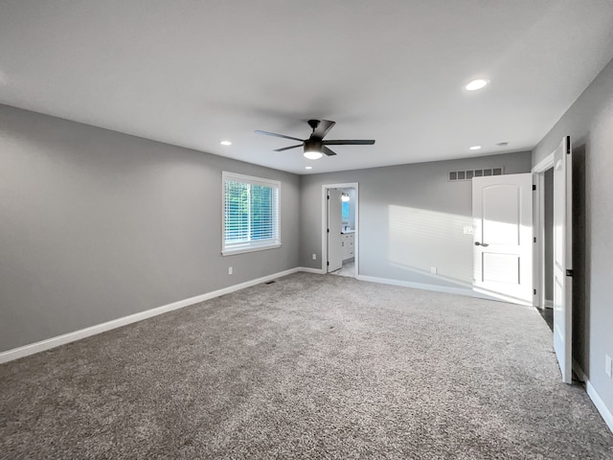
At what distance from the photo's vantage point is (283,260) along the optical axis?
6.41 meters

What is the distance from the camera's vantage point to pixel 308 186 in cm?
673

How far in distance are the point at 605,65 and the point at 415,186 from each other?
11.3 ft

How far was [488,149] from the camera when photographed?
428cm

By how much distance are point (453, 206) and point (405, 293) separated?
186cm

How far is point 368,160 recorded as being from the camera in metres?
5.10

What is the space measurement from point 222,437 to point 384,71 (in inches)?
109

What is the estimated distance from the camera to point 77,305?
3.12 m

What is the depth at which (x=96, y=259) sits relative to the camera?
3.27 meters

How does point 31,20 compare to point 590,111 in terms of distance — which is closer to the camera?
point 31,20

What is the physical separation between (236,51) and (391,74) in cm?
116

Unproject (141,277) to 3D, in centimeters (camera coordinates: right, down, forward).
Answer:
(-230, 66, 371)

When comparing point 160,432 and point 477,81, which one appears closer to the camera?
point 160,432

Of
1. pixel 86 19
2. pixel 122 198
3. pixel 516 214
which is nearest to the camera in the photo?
pixel 86 19

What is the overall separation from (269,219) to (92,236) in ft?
11.0

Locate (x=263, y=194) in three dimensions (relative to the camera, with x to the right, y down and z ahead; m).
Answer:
(-0.94, -0.79, 5.88)

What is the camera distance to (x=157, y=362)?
8.46 feet

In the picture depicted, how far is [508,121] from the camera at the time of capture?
3039 millimetres

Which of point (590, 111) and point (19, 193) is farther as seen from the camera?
point (19, 193)

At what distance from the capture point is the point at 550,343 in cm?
298

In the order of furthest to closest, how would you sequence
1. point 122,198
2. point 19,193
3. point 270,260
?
1. point 270,260
2. point 122,198
3. point 19,193

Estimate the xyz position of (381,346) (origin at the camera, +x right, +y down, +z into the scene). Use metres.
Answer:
(0.82, 1.27, 2.91)

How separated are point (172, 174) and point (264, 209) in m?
2.20
